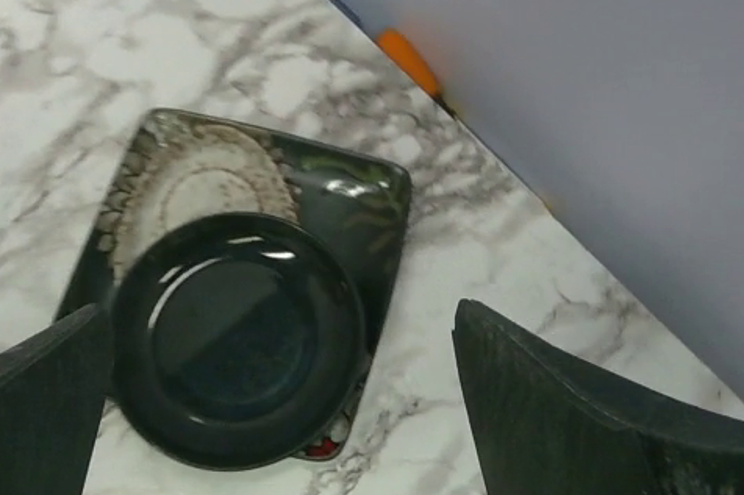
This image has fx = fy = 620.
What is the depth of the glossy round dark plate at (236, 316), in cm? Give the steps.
Real size ≈ 14.6 cm
Opposite edges: (236, 214), (242, 467)
Apparent size = √((242 - 236)² + (467 - 214)²) = 253 px
Depth = focal length · real size / apparent size = 620 · 14.6 / 253 = 35.8 cm
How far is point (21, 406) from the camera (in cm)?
10.1
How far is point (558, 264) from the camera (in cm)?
40.0
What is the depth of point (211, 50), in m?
0.47
